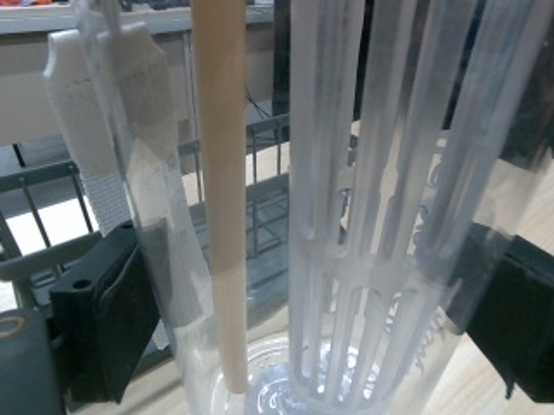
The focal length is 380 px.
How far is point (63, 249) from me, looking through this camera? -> 0.16 m
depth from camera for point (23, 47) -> 1.26 m
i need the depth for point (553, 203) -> 0.40 m
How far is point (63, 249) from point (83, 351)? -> 0.11 m
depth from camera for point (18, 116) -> 1.35 m
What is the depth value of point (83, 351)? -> 0.07 m
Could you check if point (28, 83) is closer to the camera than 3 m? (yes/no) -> yes
